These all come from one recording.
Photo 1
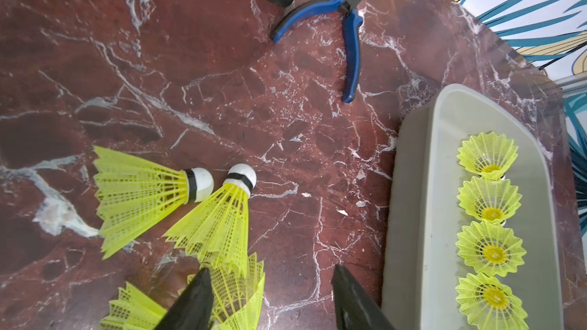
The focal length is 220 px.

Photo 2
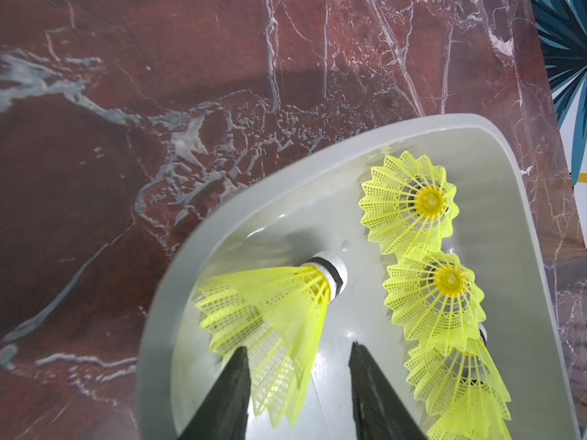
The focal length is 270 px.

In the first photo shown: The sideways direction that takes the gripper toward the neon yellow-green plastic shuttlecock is right.
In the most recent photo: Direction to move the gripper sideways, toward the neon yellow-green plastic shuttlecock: right.
